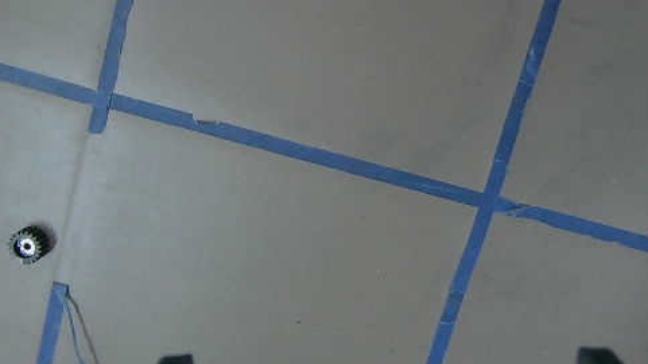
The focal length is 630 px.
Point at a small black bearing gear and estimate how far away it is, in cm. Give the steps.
Position in the image: (31, 241)
Edges: (13, 255), (48, 232)
Span in the image = sqrt((48 - 13)^2 + (255 - 232)^2) = 42 px
Physical span ≈ 2.5 cm
Depth = focal length * physical span / span in the image = 630 * 2.5 / 42 = 37.5 cm
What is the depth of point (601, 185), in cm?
39.0
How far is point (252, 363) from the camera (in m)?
0.41
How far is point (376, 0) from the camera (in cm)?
37.0
